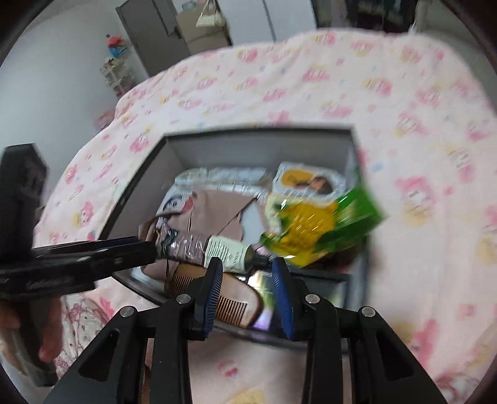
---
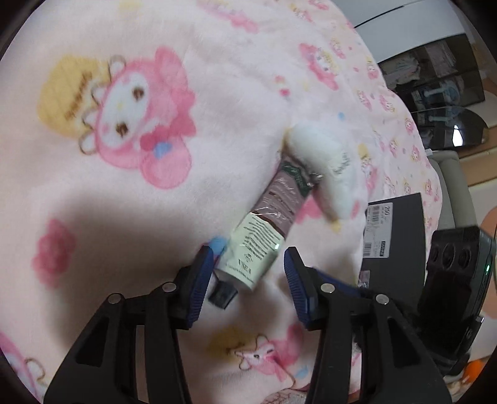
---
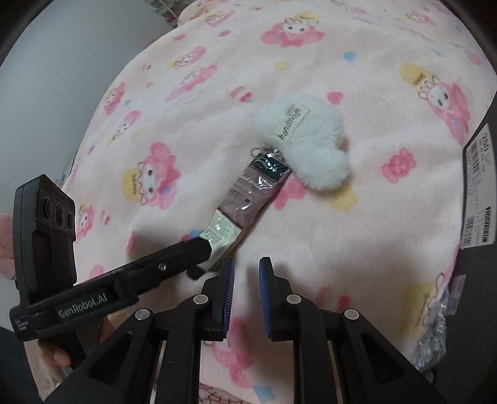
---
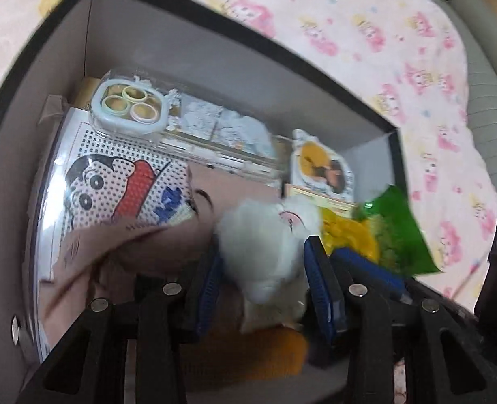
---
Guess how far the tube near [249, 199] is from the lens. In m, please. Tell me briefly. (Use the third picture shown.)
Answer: Close to 0.149 metres.
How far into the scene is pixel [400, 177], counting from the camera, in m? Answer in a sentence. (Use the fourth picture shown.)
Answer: The depth is 0.226 metres.
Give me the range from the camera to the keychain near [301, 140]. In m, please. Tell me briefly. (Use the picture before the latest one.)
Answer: Roughly 0.115 metres from the viewpoint.
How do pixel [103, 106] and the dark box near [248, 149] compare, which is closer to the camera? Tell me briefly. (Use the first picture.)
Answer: Should be the dark box near [248, 149].
